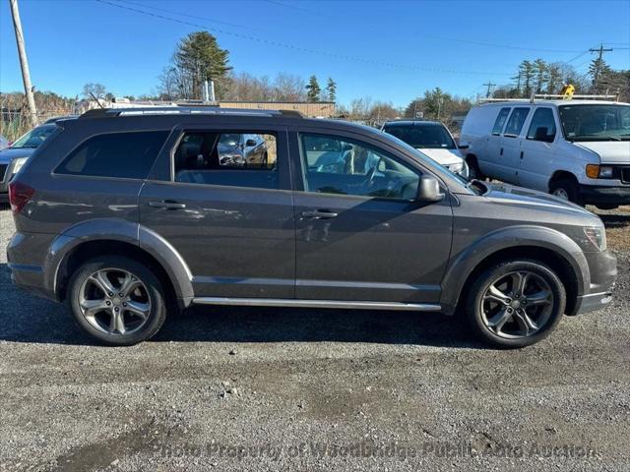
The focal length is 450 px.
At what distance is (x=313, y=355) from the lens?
365 centimetres

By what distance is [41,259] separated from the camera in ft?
11.9

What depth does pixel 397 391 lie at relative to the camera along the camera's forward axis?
3158mm

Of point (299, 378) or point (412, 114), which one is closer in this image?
point (299, 378)

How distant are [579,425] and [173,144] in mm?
3466

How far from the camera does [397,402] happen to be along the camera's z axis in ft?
9.96

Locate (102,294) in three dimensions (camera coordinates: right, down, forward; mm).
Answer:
(-1757, 485, 3730)

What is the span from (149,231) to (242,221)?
738 mm

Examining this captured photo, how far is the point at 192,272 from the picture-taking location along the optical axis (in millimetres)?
3643

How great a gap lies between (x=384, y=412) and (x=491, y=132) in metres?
9.04

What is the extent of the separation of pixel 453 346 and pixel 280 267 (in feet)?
5.29

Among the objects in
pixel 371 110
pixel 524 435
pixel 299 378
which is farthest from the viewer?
pixel 371 110

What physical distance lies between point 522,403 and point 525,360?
65 cm

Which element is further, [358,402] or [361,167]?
[361,167]

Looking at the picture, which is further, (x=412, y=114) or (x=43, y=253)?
(x=412, y=114)

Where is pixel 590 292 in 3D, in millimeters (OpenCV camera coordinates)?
(2232, 459, 3654)

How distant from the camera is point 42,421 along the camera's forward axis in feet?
9.23

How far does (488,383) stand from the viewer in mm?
3281

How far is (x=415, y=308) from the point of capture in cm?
364

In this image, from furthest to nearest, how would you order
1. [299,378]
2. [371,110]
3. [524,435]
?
[371,110] → [299,378] → [524,435]

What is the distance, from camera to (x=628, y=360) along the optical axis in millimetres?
3611

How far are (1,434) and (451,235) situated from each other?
3262mm

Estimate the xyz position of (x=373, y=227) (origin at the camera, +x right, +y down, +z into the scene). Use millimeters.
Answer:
(453, -65, 3480)
